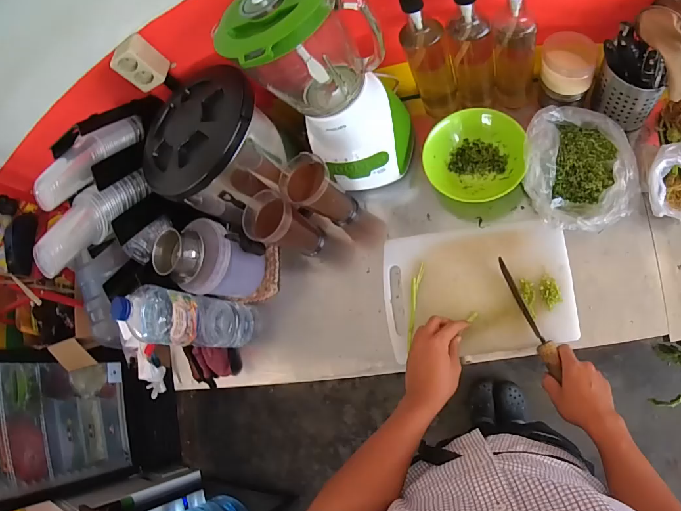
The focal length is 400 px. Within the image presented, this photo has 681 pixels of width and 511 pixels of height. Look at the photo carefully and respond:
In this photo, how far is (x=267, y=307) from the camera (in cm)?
78.3

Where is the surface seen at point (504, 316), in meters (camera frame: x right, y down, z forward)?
(0.253, 0.094, 0.584)

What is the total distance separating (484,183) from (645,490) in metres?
0.53

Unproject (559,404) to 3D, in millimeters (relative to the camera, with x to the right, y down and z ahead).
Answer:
(297, 207, 472)

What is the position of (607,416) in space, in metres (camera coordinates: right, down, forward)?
(0.331, 0.206, 0.399)

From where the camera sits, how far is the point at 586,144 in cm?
55.0

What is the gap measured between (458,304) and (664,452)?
44.89 inches

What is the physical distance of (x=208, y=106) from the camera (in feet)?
1.84

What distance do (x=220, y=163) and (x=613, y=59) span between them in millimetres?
594

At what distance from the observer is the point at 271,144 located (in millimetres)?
660

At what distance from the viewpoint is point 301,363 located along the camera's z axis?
723 mm

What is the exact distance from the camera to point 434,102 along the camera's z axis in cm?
67.6

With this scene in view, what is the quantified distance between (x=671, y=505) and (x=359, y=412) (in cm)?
121.7

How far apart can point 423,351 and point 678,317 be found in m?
0.42

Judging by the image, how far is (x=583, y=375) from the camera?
45.7cm

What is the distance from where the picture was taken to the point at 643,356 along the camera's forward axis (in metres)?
1.00

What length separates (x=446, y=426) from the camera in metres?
1.27

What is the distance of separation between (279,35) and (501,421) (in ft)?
4.20
